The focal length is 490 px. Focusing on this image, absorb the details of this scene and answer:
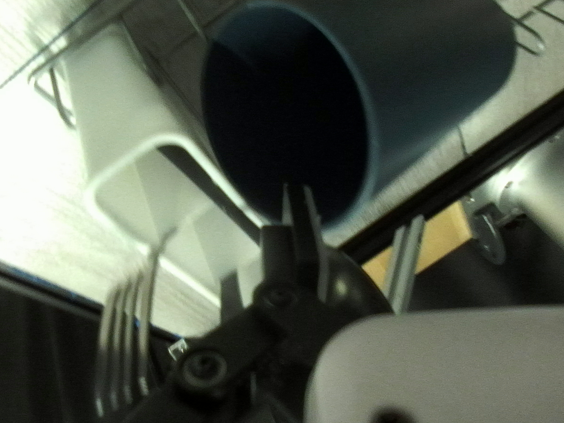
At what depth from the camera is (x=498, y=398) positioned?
0.238ft

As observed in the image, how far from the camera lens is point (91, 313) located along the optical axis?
15.05 inches

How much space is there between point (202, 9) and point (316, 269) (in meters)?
0.181

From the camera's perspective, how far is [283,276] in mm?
118

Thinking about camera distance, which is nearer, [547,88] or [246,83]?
[246,83]

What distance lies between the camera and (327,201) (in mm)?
208

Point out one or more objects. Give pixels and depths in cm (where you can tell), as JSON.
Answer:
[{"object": "blue-grey cup", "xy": [430, 79], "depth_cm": 18.1}, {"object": "metal fork", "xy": [134, 324]}, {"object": "wire rack", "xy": [561, 6]}, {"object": "white utensil caddy", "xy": [111, 106], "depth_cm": 18.2}]

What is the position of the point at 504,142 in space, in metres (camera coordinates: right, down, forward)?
(0.193, -0.060, 0.439)

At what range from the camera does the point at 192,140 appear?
0.170 meters

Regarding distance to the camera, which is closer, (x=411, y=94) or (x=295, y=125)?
(x=411, y=94)

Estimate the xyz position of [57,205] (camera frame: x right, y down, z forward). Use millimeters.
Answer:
(-137, -4, 292)

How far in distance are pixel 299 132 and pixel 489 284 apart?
415mm

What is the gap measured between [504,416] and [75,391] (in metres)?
1.136

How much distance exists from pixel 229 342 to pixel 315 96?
0.162 m

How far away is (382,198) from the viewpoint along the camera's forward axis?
0.437 m

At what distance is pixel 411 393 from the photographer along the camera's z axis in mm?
74

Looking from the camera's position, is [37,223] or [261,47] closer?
[261,47]

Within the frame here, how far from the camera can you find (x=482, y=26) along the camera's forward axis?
0.220 metres
